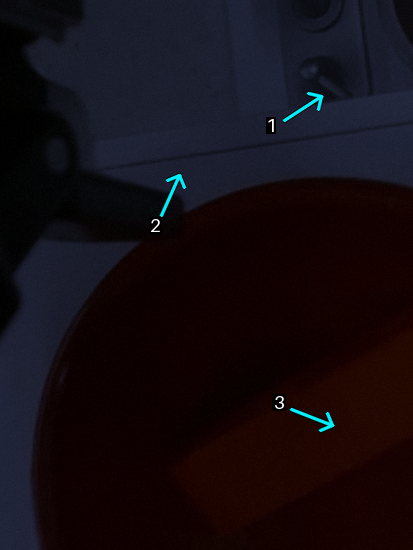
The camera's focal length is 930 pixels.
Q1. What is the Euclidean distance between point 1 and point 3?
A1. 42.2 centimetres

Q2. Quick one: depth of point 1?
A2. 62.7 centimetres

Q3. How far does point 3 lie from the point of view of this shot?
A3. 23.9 centimetres

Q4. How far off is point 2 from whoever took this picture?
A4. 28.4 centimetres

